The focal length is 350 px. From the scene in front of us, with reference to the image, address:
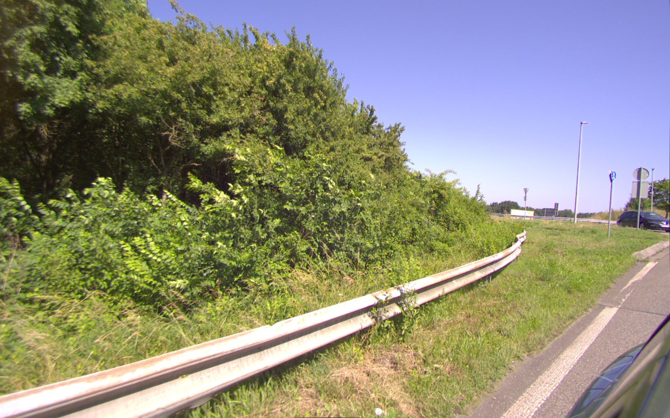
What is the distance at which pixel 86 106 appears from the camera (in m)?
7.73

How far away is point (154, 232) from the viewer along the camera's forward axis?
5.83 meters

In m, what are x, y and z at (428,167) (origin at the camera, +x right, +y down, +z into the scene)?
(7.23, -2.72, 25.65)

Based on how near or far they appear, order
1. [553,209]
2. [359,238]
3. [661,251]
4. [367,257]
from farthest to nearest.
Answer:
1. [553,209]
2. [661,251]
3. [359,238]
4. [367,257]

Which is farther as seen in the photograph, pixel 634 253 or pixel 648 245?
pixel 648 245

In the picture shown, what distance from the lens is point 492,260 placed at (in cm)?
614

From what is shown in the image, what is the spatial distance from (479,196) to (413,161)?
5049mm

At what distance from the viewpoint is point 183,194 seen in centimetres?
1020

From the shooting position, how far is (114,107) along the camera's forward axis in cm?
727

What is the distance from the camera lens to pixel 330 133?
11580mm

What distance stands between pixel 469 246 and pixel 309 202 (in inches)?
266

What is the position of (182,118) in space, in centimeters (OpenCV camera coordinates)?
(-345, -193, 808)

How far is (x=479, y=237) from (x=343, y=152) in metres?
5.39

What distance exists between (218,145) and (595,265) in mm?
9328

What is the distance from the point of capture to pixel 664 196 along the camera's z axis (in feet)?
165

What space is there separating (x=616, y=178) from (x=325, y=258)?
15.6m

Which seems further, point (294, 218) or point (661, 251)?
point (661, 251)

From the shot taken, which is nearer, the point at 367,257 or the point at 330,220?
the point at 330,220

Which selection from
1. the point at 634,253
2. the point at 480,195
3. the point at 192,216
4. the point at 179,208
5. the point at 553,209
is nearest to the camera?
the point at 179,208

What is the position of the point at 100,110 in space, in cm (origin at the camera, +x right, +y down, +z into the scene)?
(-515, -203, 775)

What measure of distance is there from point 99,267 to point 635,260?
12302mm

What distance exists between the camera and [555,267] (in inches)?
293

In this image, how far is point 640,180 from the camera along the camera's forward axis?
20878 millimetres
